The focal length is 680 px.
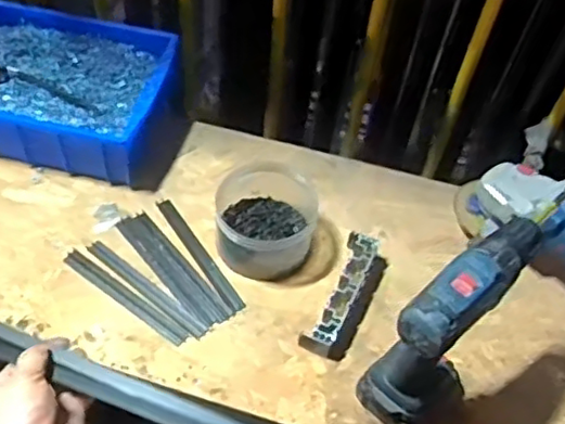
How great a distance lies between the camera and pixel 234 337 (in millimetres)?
742

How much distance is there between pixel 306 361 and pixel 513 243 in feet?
0.837

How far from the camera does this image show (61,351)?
60.4cm

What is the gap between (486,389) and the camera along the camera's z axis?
73.4 cm

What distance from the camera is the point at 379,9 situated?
0.998 m

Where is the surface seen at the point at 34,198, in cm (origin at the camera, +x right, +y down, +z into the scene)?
(-31.6, -1.5, 83.6)

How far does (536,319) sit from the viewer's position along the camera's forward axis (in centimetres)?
79.3

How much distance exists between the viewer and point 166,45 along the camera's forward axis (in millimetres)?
904

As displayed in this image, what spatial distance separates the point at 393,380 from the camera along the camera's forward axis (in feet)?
2.138

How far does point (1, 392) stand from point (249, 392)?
0.266m

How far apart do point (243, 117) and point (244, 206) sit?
0.598 meters

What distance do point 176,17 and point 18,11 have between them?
9.30 inches

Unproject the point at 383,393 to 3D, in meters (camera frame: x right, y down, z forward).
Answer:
(0.097, 0.180, 0.663)

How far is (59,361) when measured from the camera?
59.1 cm

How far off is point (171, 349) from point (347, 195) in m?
0.298

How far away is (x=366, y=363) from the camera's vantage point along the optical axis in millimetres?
732

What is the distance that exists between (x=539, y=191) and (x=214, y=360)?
399mm

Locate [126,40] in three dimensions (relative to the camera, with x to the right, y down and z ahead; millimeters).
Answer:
(-214, -227, 929)
